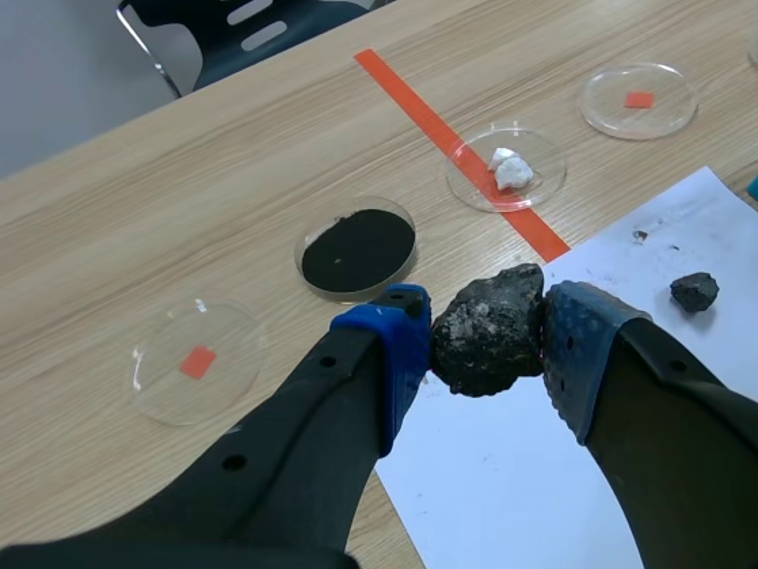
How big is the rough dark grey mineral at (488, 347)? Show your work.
Real size ≈ 2.9 cm
Endpoints: (488, 279), (488, 394)
Size in pixels = 394 − 279 = 115 px
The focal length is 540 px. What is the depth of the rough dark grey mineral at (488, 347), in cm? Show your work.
Distance = focal length × real size / size in pixels = 540 × 2.9 / 115 = 13.6 cm
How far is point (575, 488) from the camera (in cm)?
27.8
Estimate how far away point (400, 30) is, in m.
0.54
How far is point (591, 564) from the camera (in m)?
0.26
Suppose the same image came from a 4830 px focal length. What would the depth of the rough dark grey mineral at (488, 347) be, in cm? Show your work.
Distance = focal length × real size / size in pixels = 4830 × 2.9 / 115 = 121.8 cm
